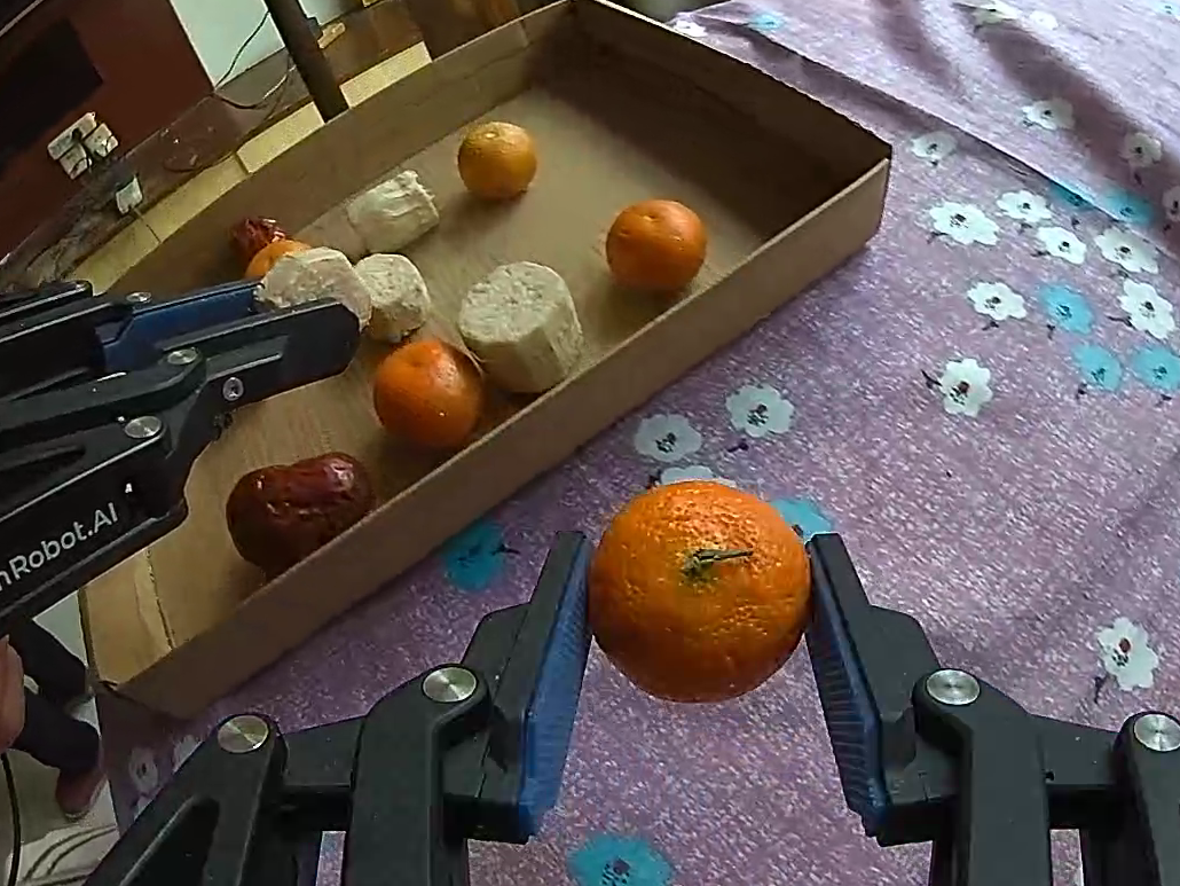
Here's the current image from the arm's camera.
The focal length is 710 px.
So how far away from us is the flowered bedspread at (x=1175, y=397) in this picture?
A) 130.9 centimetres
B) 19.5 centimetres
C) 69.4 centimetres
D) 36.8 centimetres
B)
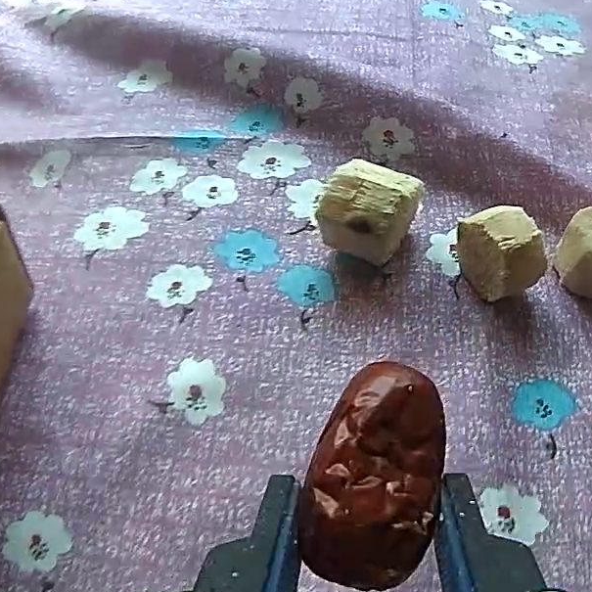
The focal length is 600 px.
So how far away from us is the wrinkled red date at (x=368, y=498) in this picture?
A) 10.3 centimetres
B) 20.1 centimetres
A)
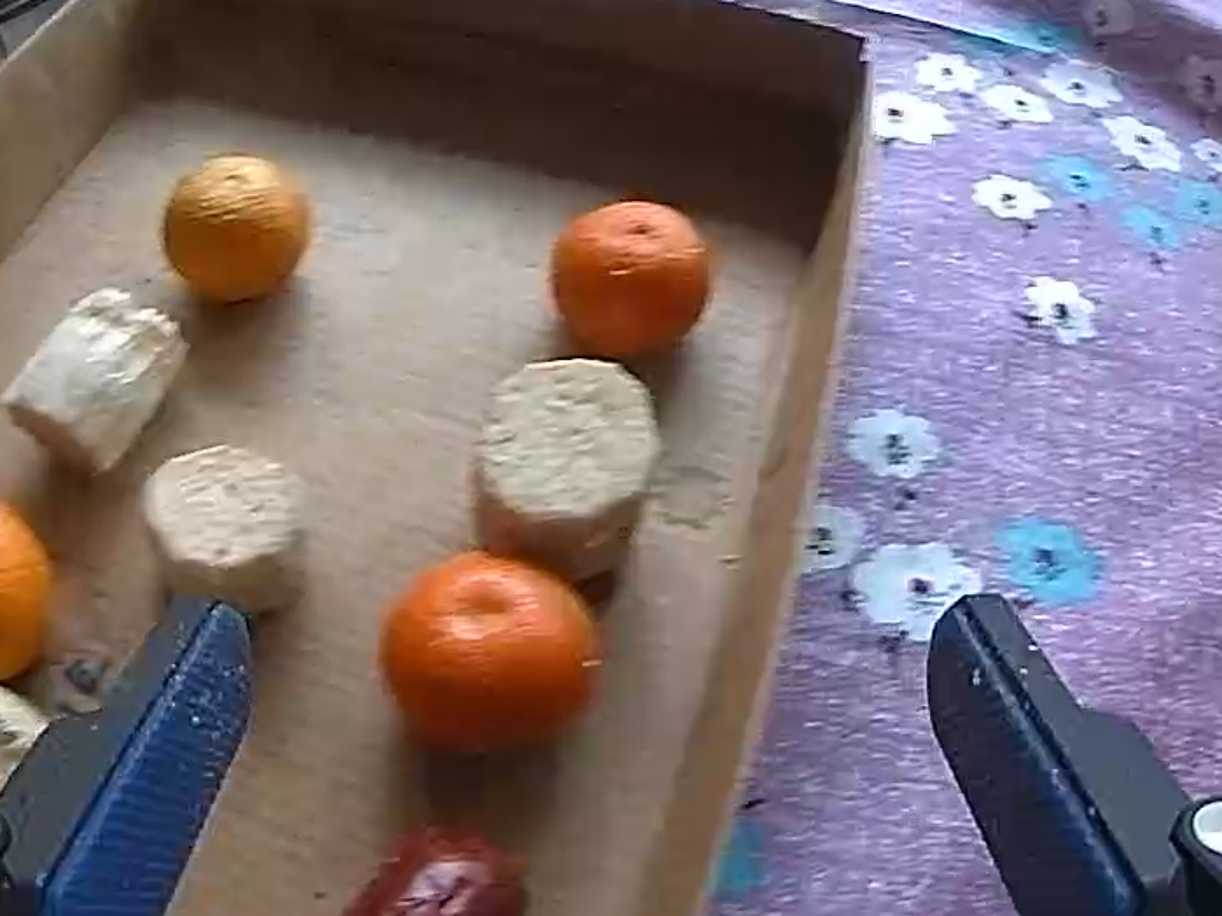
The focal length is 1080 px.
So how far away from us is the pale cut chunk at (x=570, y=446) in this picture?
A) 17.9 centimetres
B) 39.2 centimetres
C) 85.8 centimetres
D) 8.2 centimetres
A)
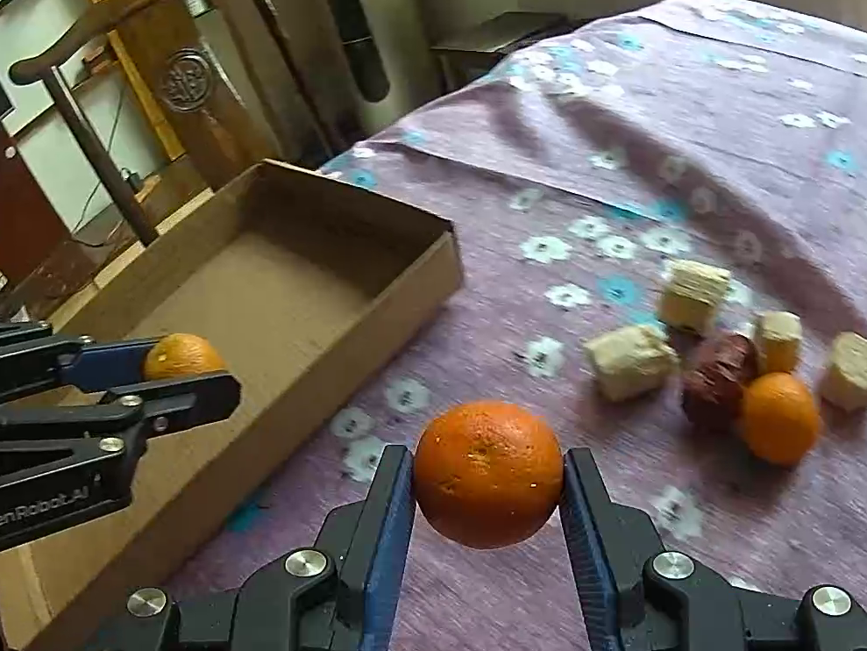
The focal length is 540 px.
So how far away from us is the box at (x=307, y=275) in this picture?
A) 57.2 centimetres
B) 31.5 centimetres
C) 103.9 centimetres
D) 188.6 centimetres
B)
